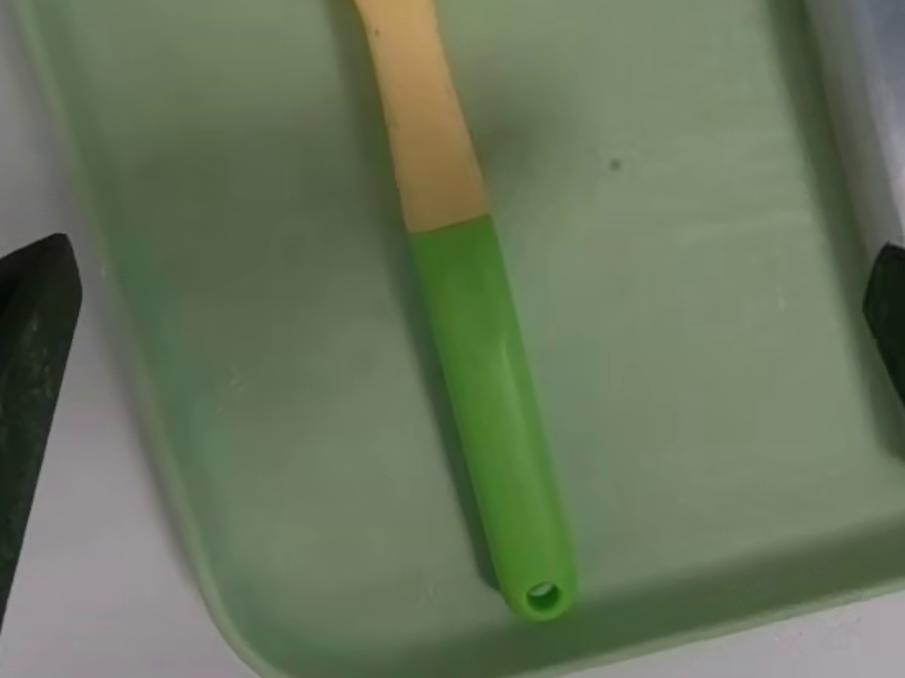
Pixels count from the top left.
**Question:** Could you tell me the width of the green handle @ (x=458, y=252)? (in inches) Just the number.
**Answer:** 0.6

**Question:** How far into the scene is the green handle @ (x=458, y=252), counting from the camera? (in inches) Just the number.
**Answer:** 6.8

